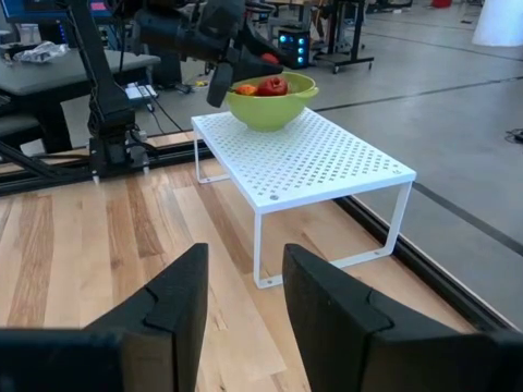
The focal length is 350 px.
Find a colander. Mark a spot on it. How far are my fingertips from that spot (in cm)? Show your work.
Where the fingertips would meet: pixel (249, 256), depth ≈ 10.9 cm
Colander: pixel (269, 107), depth ≈ 51.7 cm
Ahead = object depth − fingertip depth = 51.7 − 10.9 = 40.8 cm
Right of the fingertips ≈ 7.0 cm
Down from the fingertips ≈ -14.9 cm
Distance = √(ahead² + right² + down²) = √(40.8² + 7.0² + (-14.9)²) = 44.0 cm
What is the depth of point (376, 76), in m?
4.664
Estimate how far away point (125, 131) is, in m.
0.738
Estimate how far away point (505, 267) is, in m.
1.743
